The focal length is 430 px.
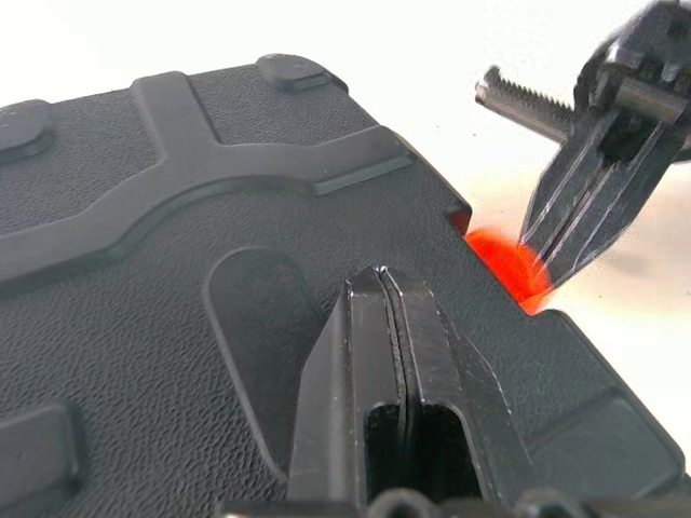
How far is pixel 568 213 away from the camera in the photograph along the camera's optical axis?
0.423ft

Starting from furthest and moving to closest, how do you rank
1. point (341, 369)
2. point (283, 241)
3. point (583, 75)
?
point (583, 75) → point (283, 241) → point (341, 369)

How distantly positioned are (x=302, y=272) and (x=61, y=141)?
0.09 m

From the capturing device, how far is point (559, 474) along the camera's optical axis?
87 mm

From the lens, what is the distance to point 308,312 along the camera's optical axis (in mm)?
99

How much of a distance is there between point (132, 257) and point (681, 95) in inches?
6.20

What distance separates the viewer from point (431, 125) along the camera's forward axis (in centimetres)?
24.0

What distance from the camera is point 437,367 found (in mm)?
64

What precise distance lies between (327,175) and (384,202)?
18mm

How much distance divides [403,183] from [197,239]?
6.3 cm

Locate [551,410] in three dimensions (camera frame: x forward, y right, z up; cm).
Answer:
(9.3, 4.6, -3.3)

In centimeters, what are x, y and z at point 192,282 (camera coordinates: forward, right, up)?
(10.1, -3.5, -0.5)

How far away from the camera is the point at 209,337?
0.09m

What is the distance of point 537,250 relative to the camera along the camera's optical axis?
0.13m

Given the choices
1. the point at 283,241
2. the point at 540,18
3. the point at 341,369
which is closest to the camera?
the point at 341,369

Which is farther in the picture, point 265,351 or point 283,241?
point 283,241

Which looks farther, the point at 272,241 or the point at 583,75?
the point at 583,75

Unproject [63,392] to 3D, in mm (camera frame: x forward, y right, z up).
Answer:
(84, -55, -26)

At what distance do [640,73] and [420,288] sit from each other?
0.10 m

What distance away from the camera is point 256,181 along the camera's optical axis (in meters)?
0.12

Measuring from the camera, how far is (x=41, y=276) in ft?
0.32

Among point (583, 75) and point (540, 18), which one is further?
point (540, 18)
